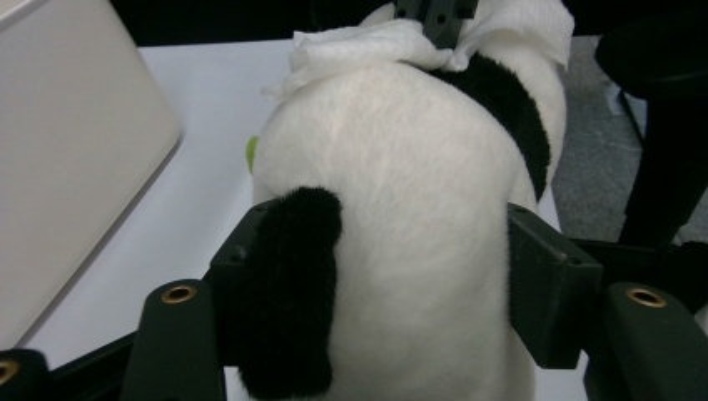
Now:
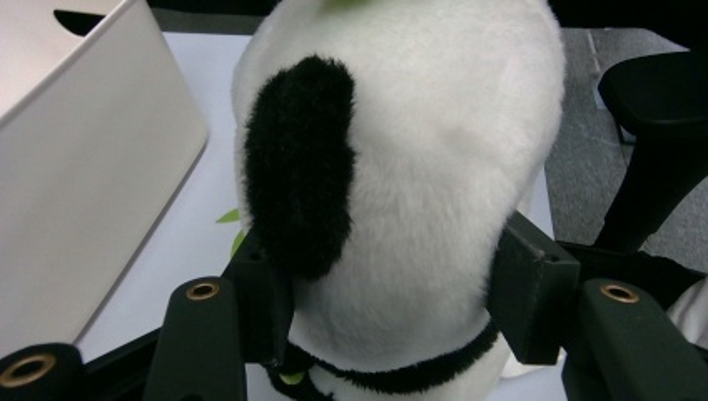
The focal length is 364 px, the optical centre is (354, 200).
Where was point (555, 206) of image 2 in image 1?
[576, 216]
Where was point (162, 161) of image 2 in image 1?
[126, 153]
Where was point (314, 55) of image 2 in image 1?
moved
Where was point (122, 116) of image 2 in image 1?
[73, 99]
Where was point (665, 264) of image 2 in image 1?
[700, 249]
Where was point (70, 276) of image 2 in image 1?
[9, 269]
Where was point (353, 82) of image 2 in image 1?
moved
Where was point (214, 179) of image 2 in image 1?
[186, 175]
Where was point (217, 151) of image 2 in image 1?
[192, 148]
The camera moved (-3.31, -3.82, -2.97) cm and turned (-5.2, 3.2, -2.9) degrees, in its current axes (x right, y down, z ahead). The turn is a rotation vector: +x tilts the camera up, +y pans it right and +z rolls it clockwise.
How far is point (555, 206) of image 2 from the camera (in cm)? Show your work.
Same point in image 1: (576, 216)
Lens distortion: small
With the camera's turn undone = (576, 216) rotated by (5.2, -3.2, 2.9) degrees = (549, 193)
Shift in y = 193 - 206 = -13 px
Pixels from centre = 193 - 200 = -7 px
Depth = (focal length * move down - pixels from centre * move ahead) / shift = (364 * (-3.82) - (-7) * (-2.97)) / (-13) = (-1390.48 - 20.79) / (-13) = -1411.27 / (-13) = 108.6 cm
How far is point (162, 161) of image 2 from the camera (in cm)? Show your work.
Same point in image 1: (126, 153)
Lens distortion: small
With the camera's turn undone = (126, 153) rotated by (5.2, -3.2, 2.9) degrees = (96, 104)
Shift in x = 96 - 162 = -66 px
Pixels from centre = 96 - 354 = -258 px
Depth = (focal length * move right - pixels from centre * move ahead) / shift = (364 * (-3.31) - (-258) * (-2.97)) / (-66) = (-1204.84 - 766.26) / (-66) = -1971.1 / (-66) = 29.9 cm
